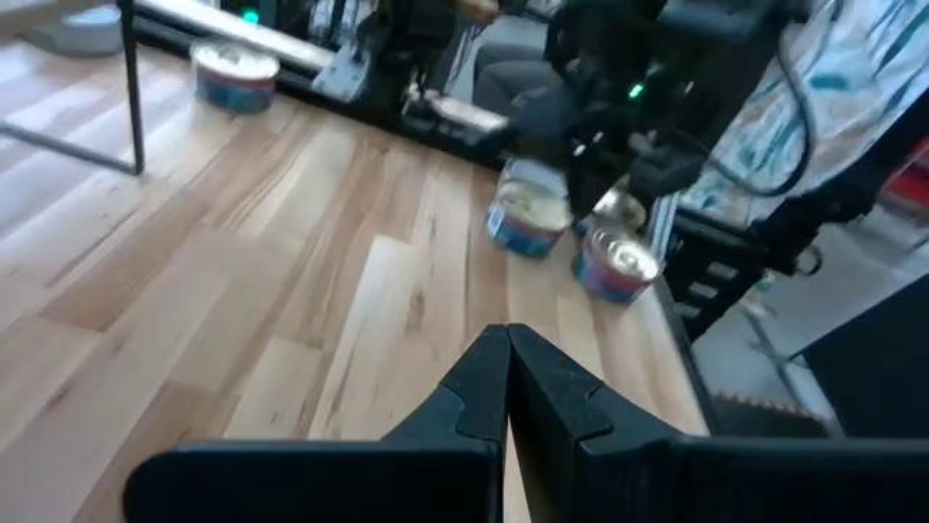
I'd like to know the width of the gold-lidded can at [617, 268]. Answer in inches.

3

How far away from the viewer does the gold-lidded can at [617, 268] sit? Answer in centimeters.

47

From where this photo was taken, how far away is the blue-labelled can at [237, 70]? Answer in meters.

0.49

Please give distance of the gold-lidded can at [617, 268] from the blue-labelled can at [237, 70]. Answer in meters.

0.44

